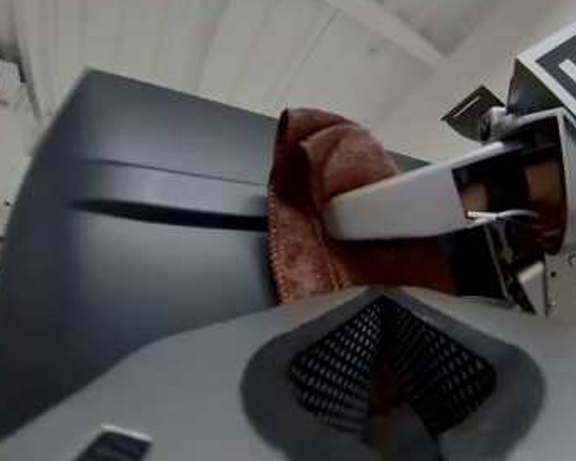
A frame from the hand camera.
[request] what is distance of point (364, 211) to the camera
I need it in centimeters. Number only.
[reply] 12.8
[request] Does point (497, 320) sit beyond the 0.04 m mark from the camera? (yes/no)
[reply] Yes
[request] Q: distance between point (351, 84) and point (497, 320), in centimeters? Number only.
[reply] 175.7
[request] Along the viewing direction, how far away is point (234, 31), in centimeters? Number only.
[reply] 110.6
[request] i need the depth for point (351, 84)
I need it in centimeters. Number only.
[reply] 147.3
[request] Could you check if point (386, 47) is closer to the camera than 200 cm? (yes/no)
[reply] Yes
